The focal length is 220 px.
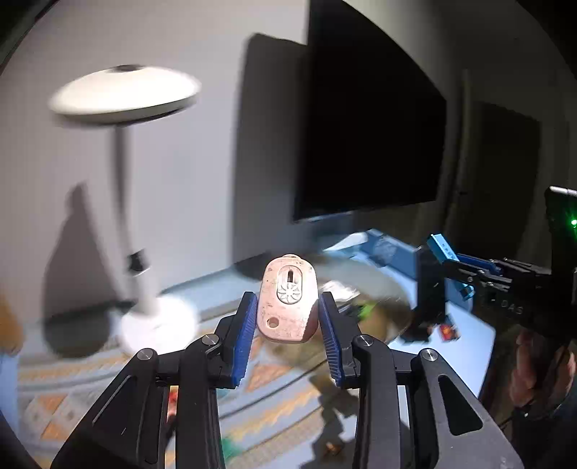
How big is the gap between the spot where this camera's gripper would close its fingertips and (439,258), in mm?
170

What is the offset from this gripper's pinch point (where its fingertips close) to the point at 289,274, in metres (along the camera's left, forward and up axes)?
(-0.002, 0.001, 0.014)

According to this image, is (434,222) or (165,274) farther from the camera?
(434,222)

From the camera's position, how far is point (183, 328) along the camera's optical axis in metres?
0.339

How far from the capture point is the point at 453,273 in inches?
6.56

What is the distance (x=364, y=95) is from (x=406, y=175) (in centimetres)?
36.0

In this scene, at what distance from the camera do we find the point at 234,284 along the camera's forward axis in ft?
1.618

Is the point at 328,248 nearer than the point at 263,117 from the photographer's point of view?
No

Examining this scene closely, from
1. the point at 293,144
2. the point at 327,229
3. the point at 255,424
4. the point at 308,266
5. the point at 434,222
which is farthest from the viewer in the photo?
the point at 434,222

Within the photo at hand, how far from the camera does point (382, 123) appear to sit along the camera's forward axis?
0.473 metres

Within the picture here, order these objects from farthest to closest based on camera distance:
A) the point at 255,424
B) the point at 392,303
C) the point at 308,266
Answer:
the point at 392,303 > the point at 255,424 > the point at 308,266

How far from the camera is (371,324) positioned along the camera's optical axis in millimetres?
405

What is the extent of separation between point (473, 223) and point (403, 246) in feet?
4.640

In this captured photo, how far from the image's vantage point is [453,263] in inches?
6.62

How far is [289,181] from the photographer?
0.516 meters

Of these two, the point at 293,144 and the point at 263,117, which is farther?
the point at 293,144

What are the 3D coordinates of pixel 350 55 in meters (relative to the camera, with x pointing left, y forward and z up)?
(-0.138, 0.335, 0.395)

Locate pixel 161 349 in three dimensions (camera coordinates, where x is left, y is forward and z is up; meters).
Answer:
(0.202, 0.287, -0.177)

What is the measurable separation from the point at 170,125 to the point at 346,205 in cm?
41.3

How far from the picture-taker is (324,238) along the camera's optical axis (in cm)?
61.9

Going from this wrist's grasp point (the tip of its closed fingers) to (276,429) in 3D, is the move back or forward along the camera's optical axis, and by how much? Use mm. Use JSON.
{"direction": "forward", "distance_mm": 82}

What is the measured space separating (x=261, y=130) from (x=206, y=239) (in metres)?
0.256

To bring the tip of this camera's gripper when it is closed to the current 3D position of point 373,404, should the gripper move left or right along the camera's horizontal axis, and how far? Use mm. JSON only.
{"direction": "right", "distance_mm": 25}

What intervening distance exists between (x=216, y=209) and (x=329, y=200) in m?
0.238

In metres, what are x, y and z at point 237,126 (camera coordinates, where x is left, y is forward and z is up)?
(0.094, 0.386, 0.224)

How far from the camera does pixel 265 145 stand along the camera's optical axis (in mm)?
440

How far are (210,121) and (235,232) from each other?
0.244 meters
